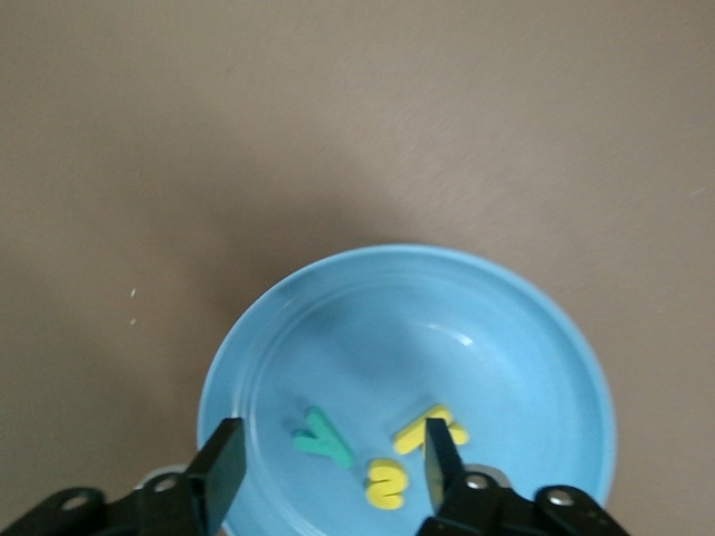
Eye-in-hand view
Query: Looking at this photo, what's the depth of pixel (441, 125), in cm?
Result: 20.9
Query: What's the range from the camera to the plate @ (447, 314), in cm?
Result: 21.3
